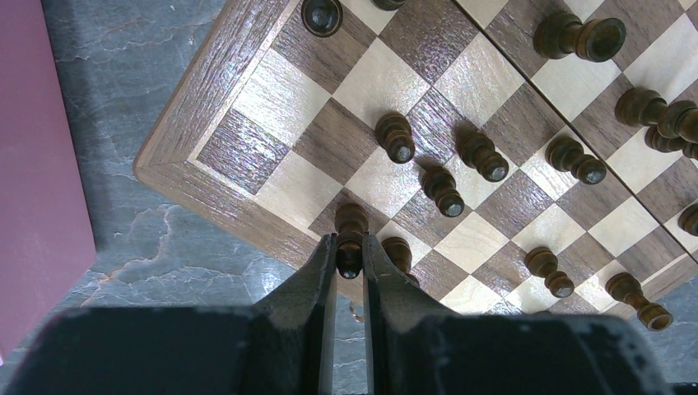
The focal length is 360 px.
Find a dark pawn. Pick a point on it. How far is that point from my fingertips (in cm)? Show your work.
Where the fingertips would meet: pixel (350, 243), depth ~ 14.9 cm
Dark pawn: pixel (565, 156), depth ~ 15.8 cm
Forward = object depth - fingertip depth = 15.8 - 14.9 = 0.9 cm
Right of the fingertips ~ 9.6 cm
Down from the fingertips ~ -3.7 cm
Straight-line distance = sqrt(forward**2 + right**2 + down**2) = sqrt(0.9**2 + 9.6**2 + (-3.7)**2) = 10.3 cm
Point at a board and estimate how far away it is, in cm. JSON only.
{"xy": [262, 154], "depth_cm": 16.0}
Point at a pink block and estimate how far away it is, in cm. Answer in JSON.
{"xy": [47, 242], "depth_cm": 16.0}
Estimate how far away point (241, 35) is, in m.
0.136
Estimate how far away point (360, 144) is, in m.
0.160
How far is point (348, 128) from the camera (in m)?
0.157
